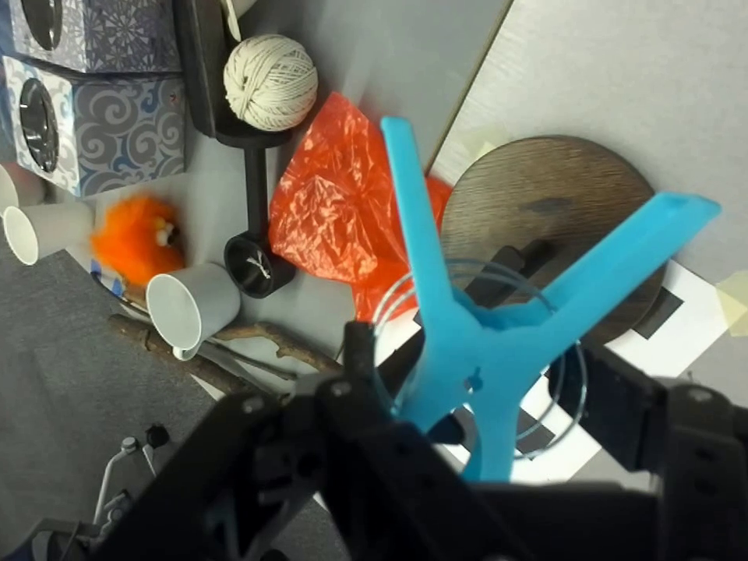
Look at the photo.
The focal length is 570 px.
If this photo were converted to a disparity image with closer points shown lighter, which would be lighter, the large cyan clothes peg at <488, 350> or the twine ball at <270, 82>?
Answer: the large cyan clothes peg
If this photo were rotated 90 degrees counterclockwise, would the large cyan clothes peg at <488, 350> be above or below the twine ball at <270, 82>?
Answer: above
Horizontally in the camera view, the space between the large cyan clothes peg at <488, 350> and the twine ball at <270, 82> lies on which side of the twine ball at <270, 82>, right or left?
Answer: right
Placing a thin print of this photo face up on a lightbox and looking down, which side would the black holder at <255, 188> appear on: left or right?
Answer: left
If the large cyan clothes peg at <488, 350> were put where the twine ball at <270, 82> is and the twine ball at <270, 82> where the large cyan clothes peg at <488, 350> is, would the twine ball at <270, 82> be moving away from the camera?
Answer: no
